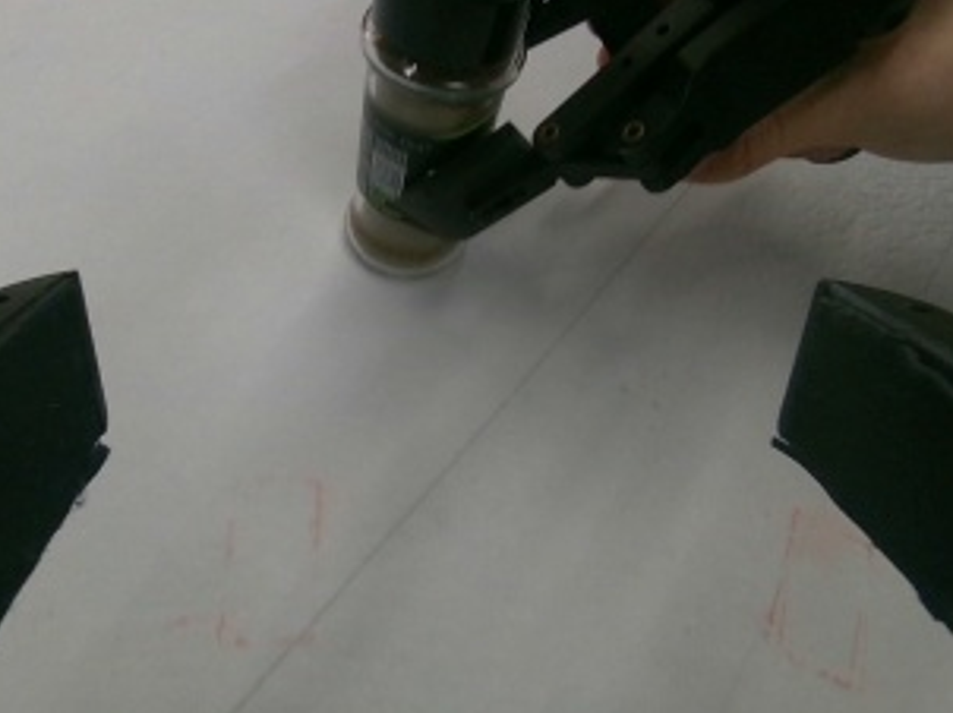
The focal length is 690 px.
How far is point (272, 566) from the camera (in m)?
0.17
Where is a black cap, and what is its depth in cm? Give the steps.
Pixel: (452, 23)
Opposite edges: (380, 28), (522, 28)
Span in the image = 522 - 380 = 142 px
Actual span ≈ 3.3 cm
Depth = focal length * actual span / span in the image = 690 * 3.3 / 142 = 16.0 cm
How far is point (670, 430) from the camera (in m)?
0.21
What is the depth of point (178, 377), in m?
0.20
